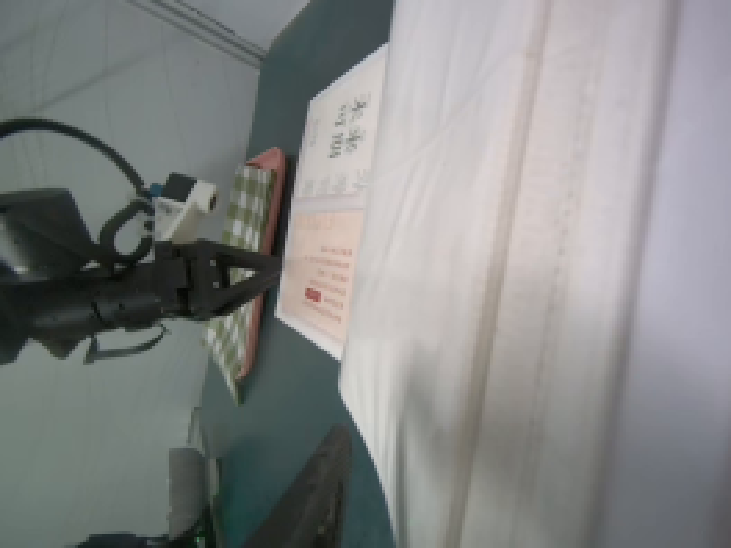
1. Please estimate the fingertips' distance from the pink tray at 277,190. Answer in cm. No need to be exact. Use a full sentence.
Measured from the fingertips, the pink tray at 277,190 is 38 centimeters away.
